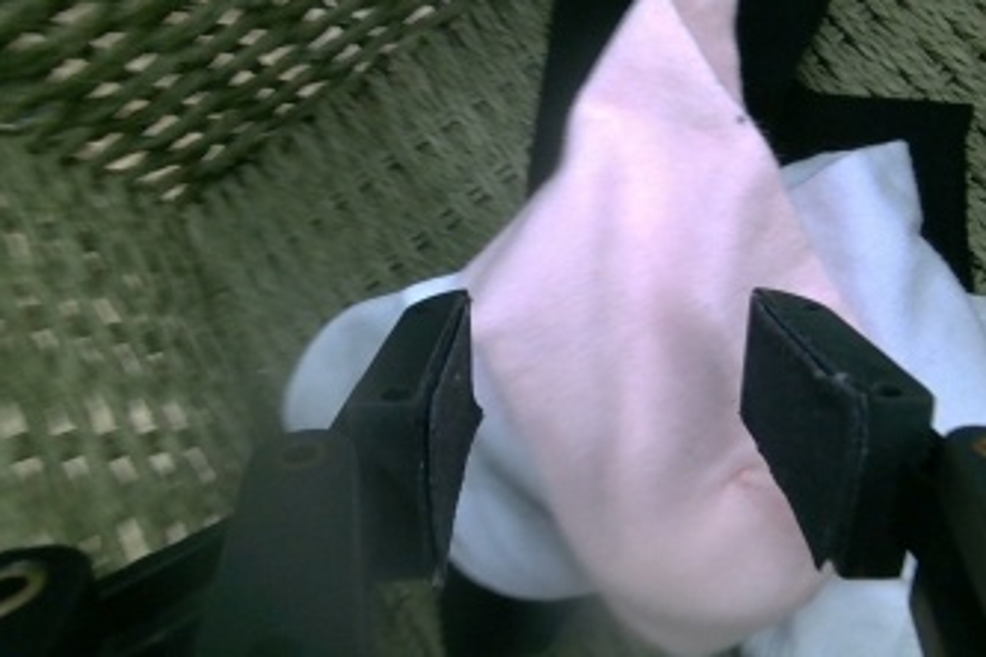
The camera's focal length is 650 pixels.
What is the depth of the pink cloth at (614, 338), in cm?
13.8
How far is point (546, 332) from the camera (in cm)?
13.5
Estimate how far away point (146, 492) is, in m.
0.12
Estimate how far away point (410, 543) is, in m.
0.07
